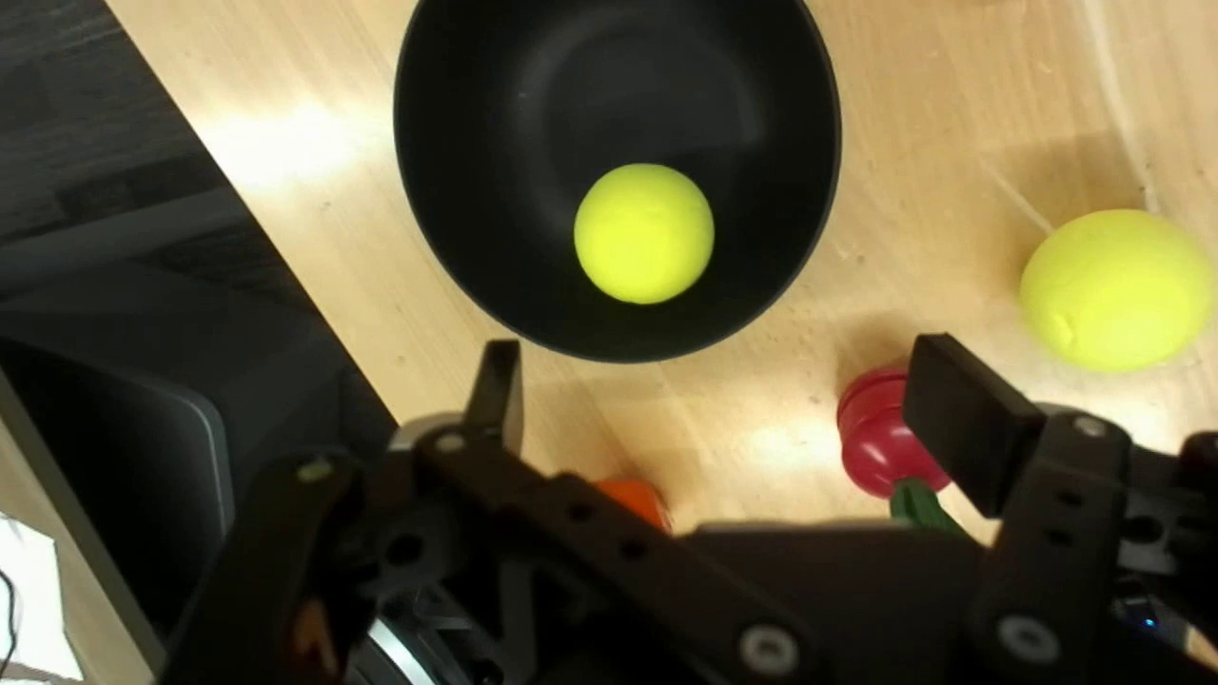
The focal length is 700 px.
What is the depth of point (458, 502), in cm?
10.2
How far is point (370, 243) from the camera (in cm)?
37.8
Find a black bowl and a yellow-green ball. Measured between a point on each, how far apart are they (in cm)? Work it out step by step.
Black bowl: pixel (559, 88), depth ≈ 32.3 cm
Yellow-green ball: pixel (644, 222), depth ≈ 26.1 cm
Difference across the image ≈ 8.1 cm
Depth difference = 32.3 − 26.1 = 6.2 cm
Distance = √(difference across the image² + depth difference²) = √(8.1² + 6.2²) = 10.2 cm
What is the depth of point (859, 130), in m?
0.299
